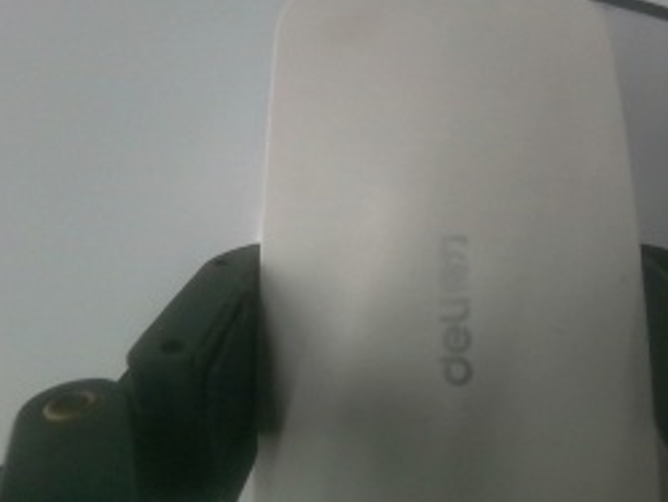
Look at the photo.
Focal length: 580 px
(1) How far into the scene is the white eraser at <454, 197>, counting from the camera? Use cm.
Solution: ~8.7 cm
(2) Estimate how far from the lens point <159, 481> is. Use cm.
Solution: ~7.2 cm
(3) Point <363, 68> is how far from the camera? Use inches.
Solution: ~3.8 in
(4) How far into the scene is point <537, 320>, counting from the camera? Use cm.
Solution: ~8.2 cm
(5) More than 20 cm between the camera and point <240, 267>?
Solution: No
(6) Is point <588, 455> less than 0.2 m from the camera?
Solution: Yes
